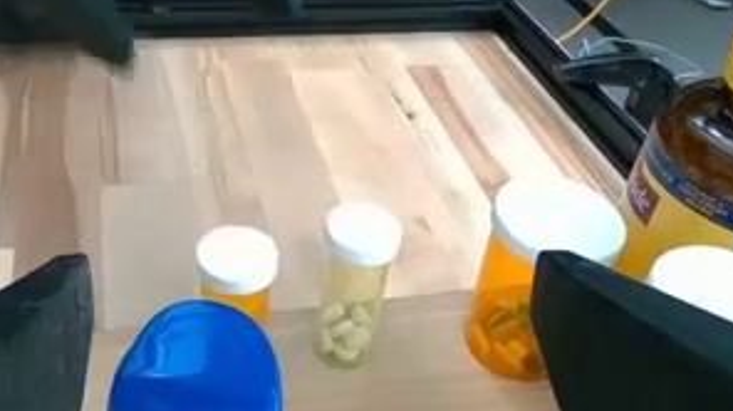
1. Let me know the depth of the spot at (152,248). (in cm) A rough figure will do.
Maybe 41 cm.
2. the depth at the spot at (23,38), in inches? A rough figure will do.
Somewhere near 21 in.
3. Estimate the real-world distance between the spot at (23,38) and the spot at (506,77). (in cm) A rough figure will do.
35 cm or so.
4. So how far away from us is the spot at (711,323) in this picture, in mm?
I'd estimate 89 mm.
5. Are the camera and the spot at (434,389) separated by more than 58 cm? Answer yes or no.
no
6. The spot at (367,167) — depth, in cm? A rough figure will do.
It's roughly 49 cm from the lens.
